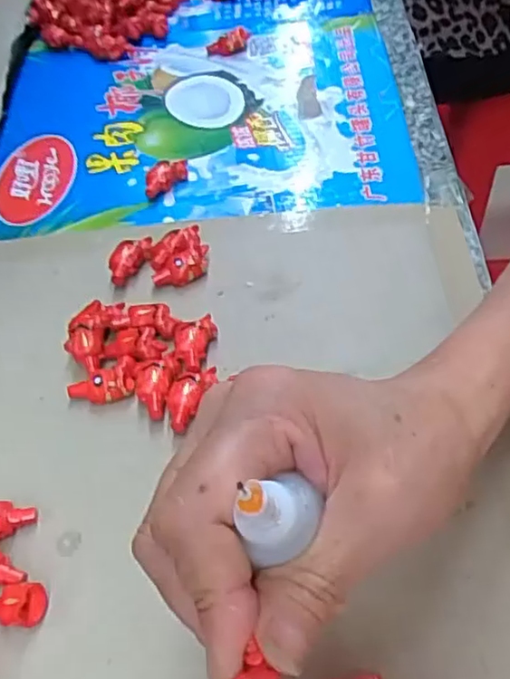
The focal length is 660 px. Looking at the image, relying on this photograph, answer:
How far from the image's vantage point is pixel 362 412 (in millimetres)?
186

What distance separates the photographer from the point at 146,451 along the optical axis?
1.019 ft

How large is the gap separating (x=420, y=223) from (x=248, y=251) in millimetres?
108

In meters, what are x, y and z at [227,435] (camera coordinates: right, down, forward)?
(-0.007, 0.025, 0.171)

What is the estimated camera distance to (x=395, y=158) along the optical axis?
0.45 meters

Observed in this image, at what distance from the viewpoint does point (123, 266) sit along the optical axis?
15.11 inches

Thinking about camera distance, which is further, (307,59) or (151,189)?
(307,59)

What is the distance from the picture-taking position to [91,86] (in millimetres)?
544

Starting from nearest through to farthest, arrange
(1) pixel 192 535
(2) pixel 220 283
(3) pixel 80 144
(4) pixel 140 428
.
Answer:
(1) pixel 192 535 < (4) pixel 140 428 < (2) pixel 220 283 < (3) pixel 80 144

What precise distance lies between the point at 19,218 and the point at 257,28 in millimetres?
272

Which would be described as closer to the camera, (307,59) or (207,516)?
(207,516)

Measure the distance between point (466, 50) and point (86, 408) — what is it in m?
0.77

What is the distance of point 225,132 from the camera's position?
0.48 meters

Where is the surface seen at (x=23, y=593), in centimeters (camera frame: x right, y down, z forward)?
(-9.1, 10.0, 26.0)

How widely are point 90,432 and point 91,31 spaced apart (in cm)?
38.5

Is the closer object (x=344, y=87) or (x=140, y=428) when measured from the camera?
(x=140, y=428)

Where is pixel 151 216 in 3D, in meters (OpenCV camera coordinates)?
(-0.064, -0.076, 0.428)

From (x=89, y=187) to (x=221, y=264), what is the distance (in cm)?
12.4

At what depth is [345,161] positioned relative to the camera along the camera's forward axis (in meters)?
0.45

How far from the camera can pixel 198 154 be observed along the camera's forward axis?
1.571 ft

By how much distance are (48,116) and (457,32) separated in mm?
601

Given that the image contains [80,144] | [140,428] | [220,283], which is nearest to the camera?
[140,428]

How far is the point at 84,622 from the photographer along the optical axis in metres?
0.26
